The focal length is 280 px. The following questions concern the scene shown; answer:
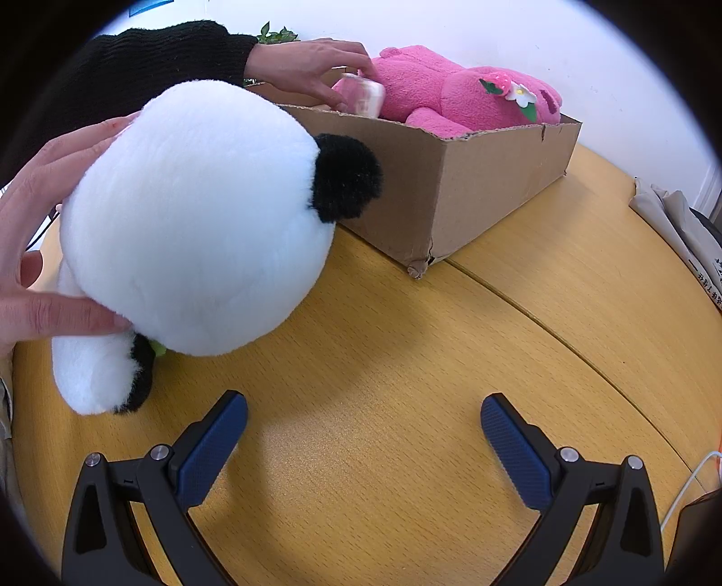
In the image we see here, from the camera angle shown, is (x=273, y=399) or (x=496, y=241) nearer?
(x=273, y=399)

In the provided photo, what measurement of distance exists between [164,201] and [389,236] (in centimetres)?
12.3

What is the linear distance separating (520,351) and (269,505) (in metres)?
0.144

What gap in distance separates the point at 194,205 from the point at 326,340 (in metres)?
0.092

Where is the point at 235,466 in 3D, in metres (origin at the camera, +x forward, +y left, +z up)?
(0.100, 0.056, -0.069)

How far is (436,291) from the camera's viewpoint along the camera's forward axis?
15.6cm

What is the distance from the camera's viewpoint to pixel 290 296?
9.9 centimetres

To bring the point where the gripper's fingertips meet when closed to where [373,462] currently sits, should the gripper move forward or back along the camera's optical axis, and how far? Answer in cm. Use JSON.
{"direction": "back", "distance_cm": 2.6}

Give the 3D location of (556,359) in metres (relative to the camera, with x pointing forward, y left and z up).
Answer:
(0.128, -0.110, -0.027)

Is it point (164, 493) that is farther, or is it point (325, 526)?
point (325, 526)

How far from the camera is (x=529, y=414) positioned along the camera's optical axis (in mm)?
111

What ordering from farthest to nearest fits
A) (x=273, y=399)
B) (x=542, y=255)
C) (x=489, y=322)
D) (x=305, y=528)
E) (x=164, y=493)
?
1. (x=542, y=255)
2. (x=489, y=322)
3. (x=273, y=399)
4. (x=305, y=528)
5. (x=164, y=493)

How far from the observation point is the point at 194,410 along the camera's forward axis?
114 millimetres

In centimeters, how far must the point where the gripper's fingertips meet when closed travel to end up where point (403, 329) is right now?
3.6

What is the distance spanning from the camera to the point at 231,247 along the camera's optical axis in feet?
0.240

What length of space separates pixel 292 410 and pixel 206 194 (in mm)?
95

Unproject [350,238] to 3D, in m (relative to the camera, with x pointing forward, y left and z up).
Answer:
(0.184, 0.008, 0.050)

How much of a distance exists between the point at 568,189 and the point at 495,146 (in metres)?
0.249

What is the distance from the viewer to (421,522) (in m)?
0.087

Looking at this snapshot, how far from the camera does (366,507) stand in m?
0.092

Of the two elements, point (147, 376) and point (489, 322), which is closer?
point (147, 376)

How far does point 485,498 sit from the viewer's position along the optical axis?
0.297ft

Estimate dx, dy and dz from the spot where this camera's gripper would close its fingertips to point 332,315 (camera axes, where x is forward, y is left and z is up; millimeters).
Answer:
(18, 17, 35)

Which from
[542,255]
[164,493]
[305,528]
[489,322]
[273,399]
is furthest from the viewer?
[542,255]

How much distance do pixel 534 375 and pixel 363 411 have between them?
0.091 meters

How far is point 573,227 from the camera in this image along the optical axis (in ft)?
0.674

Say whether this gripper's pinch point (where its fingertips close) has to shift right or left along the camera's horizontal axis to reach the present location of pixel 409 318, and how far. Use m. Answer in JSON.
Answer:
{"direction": "right", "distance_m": 0.024}
